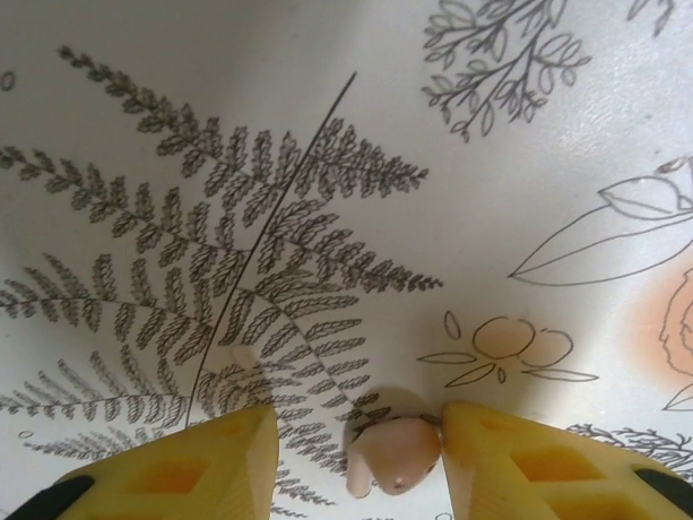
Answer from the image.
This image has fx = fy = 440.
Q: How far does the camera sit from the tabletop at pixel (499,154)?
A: 5.8 cm
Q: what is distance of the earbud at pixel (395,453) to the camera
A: 8.7 cm
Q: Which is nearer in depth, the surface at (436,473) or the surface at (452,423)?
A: the surface at (452,423)
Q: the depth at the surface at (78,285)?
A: 8.1 cm
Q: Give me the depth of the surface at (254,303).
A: 7.9 cm
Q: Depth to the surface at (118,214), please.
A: 7.0 cm
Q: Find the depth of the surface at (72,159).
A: 6.5 cm
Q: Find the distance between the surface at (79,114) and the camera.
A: 6.1 cm
